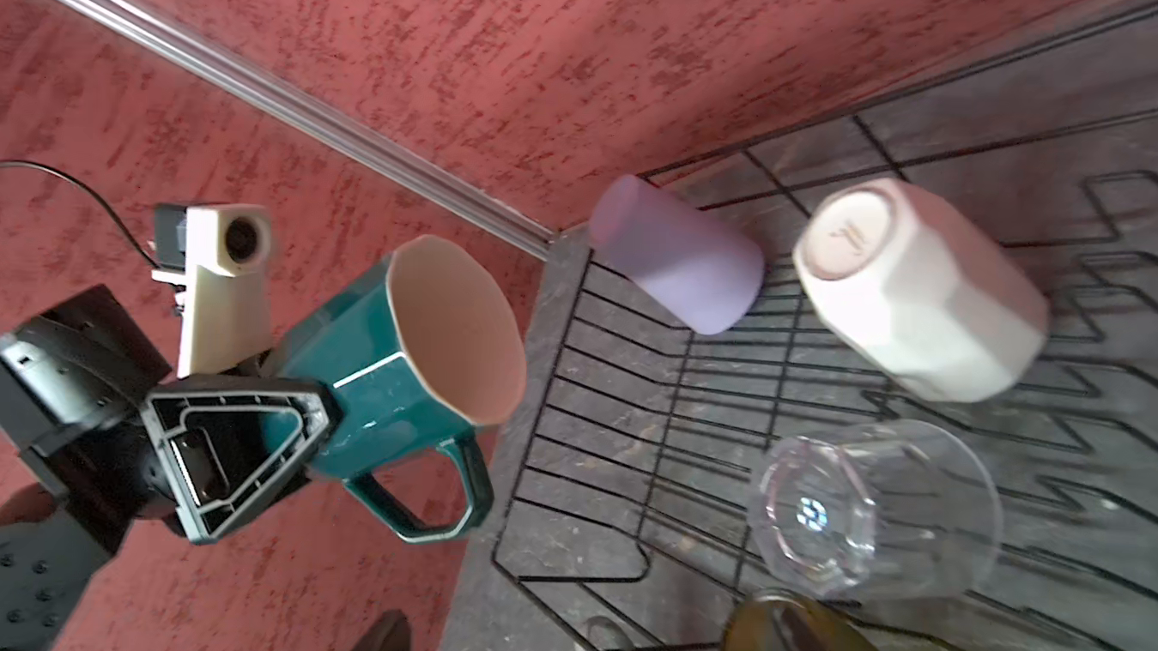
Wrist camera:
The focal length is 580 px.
What would the lavender tumbler near 687,256 measure tip to tip? No need to be exact.
0.14 m
Do you know how wide the lavender tumbler near 687,256 is? No need to be exact.
0.07 m
Estimate the camera's range to the lavender tumbler near 687,256. No need to be exact.
0.45 m
What's the distance to the dark teal mug near 407,346 from the camera position? No need to be exact.
0.22 m
